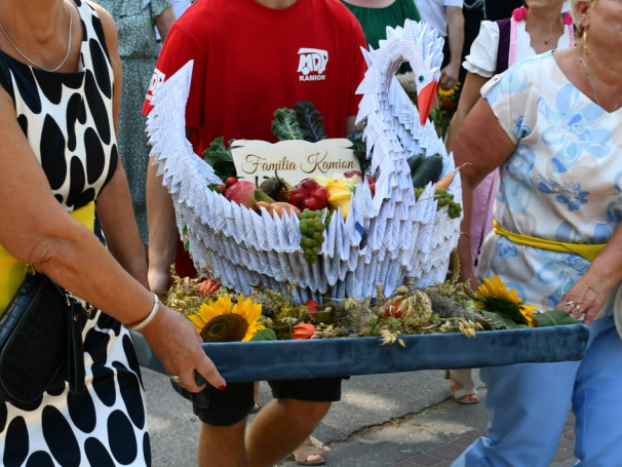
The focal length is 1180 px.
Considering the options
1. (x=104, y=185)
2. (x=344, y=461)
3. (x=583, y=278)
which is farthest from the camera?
(x=344, y=461)

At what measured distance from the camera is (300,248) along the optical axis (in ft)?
9.36

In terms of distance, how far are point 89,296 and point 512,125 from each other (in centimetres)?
164

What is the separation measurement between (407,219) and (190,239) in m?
0.58

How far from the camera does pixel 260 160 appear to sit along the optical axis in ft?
10.2

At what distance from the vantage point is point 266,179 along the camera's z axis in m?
3.10

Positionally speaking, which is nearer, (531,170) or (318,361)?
(318,361)

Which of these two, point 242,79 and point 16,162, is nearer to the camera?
point 16,162

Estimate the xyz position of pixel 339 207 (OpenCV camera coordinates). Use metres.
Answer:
(0.07, -0.06, 2.90)

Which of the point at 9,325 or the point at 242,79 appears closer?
the point at 9,325

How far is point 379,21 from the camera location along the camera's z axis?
673 cm

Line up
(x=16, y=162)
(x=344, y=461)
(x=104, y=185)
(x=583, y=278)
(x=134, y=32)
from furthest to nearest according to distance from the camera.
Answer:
(x=134, y=32)
(x=344, y=461)
(x=583, y=278)
(x=104, y=185)
(x=16, y=162)

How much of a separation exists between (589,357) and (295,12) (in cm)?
136

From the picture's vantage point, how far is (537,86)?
11.5 ft

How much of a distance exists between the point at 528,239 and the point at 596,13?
0.70m

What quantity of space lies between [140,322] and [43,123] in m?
0.45

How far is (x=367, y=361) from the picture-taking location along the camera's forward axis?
8.72ft

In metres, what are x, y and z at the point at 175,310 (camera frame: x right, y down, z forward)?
(-0.30, 0.17, 2.60)

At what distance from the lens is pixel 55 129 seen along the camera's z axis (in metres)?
2.44

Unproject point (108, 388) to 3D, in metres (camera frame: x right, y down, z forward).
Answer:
(-0.44, 0.33, 2.58)

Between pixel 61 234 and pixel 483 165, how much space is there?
1.65 m

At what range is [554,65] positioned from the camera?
3556 mm

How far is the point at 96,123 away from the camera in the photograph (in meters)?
2.56
